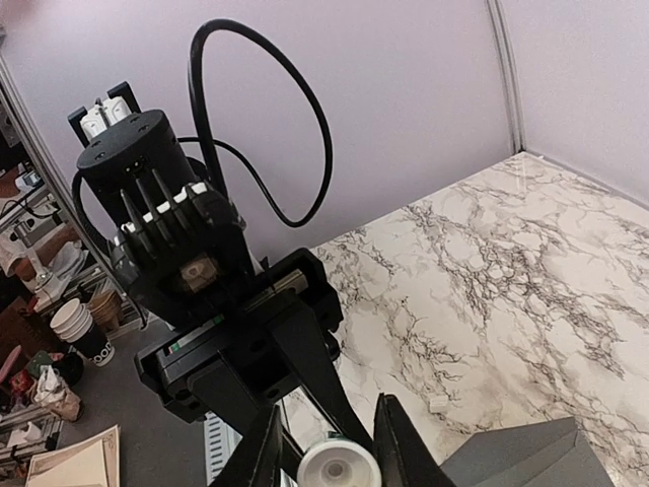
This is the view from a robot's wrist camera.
Which lies at a shorter distance from the camera: pixel <124, 181> or pixel <434, 295>?
Pixel <124, 181>
Pixel <452, 256> — depth?
About 56.0cm
Give me the depth of pixel <442, 214>.
About 66.6cm
Is pixel <20, 272> at less than 77cm from the camera?
No
